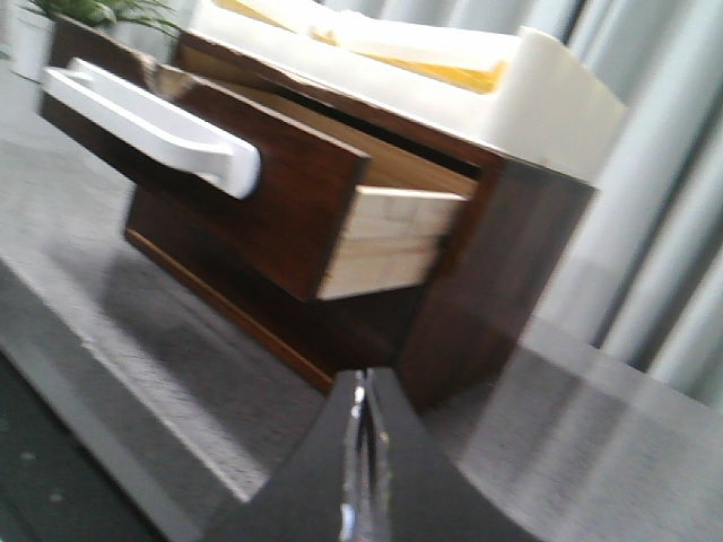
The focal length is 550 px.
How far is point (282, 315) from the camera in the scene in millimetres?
444

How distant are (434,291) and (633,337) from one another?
52.0cm

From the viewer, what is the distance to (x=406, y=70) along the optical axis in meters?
0.38

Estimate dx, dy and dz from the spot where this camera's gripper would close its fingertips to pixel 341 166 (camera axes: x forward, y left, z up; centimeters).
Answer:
(14.1, 1.2, 7.5)

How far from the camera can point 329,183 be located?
263 millimetres

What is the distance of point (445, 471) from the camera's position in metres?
0.08

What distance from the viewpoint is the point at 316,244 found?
270 mm

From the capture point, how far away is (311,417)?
38.6cm

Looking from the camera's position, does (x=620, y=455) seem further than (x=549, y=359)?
No

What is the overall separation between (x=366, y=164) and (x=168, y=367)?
22.0 centimetres

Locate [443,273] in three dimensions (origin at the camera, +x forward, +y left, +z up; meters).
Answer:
(0.364, -0.051, -0.010)

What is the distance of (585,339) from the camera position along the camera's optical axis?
79.6cm

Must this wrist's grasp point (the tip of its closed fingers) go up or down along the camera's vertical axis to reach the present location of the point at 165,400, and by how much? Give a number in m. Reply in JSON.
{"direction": "down", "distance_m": 0.057}

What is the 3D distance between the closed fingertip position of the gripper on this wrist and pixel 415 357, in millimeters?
267

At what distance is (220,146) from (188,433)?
0.17 metres

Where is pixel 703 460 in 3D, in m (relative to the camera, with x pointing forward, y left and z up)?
(0.550, -0.333, -0.198)

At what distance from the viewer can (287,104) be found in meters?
0.48

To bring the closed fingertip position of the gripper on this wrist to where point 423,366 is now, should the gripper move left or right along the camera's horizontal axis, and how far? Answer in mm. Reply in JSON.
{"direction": "right", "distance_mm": 40}

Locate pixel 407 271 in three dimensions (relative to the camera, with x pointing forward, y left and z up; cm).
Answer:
(34.2, -2.6, -0.8)

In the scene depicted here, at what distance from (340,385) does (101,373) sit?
12.57 inches

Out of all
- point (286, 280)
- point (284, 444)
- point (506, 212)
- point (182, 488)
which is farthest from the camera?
point (506, 212)

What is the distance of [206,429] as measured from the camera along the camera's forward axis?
1.109ft

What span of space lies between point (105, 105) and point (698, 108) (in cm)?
74.8

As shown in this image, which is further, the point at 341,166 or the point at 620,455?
the point at 620,455

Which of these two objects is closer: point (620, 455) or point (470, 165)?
point (470, 165)

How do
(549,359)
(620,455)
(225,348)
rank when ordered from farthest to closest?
(549,359) → (620,455) → (225,348)

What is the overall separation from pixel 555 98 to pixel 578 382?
373mm
